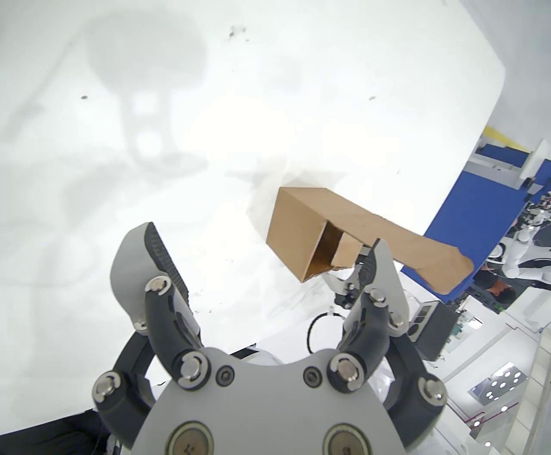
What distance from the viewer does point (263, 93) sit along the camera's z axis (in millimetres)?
177

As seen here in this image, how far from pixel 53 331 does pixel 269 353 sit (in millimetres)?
499

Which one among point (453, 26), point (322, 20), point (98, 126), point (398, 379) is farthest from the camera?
point (453, 26)

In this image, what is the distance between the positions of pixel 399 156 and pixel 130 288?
1.289ft

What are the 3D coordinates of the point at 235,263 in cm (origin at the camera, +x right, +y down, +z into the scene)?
(-4.3, 4.1, 27.3)

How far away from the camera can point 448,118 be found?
34.0 centimetres

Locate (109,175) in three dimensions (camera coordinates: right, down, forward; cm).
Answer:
(-12.2, -4.4, 15.3)

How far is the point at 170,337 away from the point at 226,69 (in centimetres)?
18.3

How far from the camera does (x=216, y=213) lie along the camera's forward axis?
21.8 centimetres

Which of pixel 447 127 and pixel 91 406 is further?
pixel 447 127

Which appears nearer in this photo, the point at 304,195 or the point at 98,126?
the point at 98,126

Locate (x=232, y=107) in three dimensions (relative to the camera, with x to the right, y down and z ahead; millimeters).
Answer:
(-30, -106, 172)

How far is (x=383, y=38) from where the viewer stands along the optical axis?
0.665ft

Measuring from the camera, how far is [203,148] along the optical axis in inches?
7.01

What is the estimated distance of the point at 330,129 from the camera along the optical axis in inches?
9.22

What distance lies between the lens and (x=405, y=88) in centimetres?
25.6

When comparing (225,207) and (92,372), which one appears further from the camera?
(92,372)

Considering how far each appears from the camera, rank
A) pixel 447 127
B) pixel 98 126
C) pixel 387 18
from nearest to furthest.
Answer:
1. pixel 98 126
2. pixel 387 18
3. pixel 447 127

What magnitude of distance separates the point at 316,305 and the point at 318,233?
325mm

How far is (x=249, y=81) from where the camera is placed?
0.547 ft

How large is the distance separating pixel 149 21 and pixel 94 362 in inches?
13.67

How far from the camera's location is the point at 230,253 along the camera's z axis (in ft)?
0.85

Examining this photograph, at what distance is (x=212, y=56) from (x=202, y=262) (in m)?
0.20
